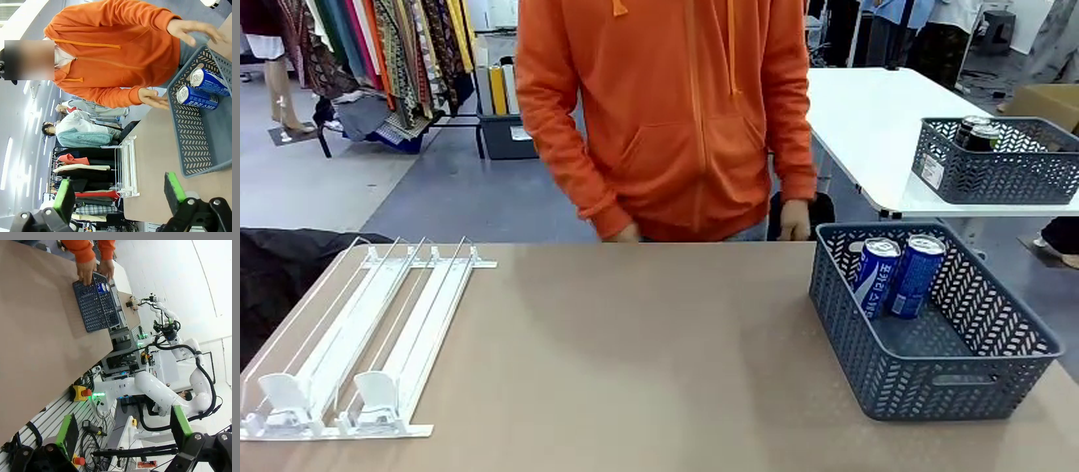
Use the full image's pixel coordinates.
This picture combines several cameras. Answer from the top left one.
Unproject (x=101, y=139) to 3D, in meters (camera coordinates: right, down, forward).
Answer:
(-0.162, 0.250, 1.912)

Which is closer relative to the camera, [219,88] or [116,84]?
[219,88]

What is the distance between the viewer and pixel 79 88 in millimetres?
797

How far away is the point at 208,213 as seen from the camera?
0.091 meters

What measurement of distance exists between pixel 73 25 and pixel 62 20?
0.053 metres

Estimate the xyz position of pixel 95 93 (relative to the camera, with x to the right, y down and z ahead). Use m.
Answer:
(-0.093, -0.104, 0.804)

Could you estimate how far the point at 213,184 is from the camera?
0.543 meters

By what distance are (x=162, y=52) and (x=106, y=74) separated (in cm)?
26.3

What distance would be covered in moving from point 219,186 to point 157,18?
0.594 m

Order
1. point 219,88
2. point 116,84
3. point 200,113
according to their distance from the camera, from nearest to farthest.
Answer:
1. point 219,88
2. point 200,113
3. point 116,84

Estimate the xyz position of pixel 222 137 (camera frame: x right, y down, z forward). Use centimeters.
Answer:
(34.3, 6.7, 49.4)

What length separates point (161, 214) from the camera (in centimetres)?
71.9

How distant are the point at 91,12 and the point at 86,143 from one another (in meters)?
1.503

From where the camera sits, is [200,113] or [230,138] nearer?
[230,138]

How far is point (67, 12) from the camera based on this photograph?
604mm

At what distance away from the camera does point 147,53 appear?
2.357 ft

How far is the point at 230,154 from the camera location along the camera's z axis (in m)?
0.447

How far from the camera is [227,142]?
1.537ft

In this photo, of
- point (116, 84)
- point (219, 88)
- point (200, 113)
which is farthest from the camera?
point (116, 84)

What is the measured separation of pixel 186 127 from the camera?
0.551 meters

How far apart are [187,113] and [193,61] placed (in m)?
0.186

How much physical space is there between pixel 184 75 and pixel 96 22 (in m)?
0.376

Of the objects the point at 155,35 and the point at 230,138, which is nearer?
the point at 230,138
